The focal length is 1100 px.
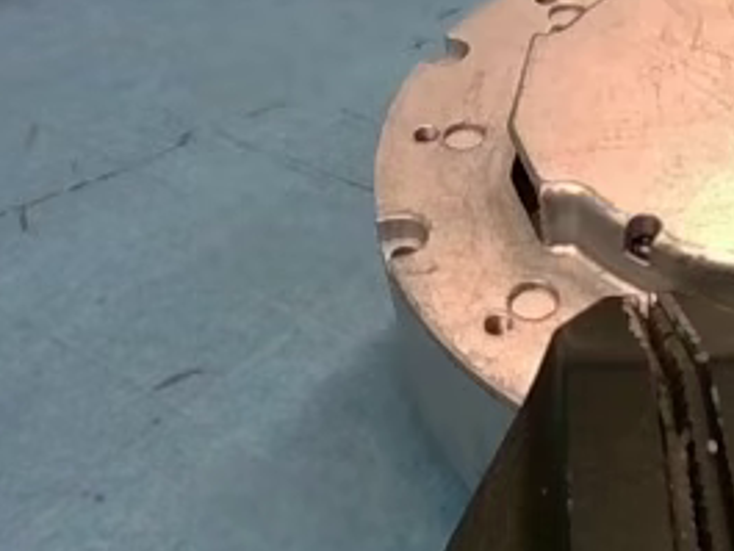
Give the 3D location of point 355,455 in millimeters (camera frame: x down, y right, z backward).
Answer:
(23, -1, -145)

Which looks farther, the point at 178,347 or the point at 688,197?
the point at 178,347

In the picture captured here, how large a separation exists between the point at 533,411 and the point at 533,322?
3.3cm

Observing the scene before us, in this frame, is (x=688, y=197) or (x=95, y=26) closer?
(x=688, y=197)

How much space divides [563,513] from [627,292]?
5.2 centimetres

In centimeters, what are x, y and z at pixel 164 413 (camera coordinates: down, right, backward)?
(1.9, -2.7, -15.4)

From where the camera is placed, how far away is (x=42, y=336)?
0.558ft

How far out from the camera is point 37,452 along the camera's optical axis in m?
0.15

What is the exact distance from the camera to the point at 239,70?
23.1cm

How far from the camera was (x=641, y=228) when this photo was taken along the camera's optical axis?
115 millimetres

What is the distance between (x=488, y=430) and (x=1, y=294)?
0.316ft

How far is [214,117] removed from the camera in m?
0.22

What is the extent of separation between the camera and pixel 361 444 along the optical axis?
0.478ft

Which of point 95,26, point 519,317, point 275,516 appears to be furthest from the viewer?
point 95,26

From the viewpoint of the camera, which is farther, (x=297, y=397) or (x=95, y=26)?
(x=95, y=26)

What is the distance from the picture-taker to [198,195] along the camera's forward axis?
19.6 centimetres

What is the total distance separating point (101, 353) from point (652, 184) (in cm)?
8.7

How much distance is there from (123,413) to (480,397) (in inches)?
2.50

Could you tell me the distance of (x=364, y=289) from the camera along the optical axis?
0.562 ft

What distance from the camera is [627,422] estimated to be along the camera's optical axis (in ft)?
0.24

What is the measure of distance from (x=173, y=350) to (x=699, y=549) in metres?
0.11

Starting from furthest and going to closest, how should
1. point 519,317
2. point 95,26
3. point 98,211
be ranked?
point 95,26 > point 98,211 > point 519,317

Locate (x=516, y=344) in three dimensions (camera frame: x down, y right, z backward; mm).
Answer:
(7, 15, -111)
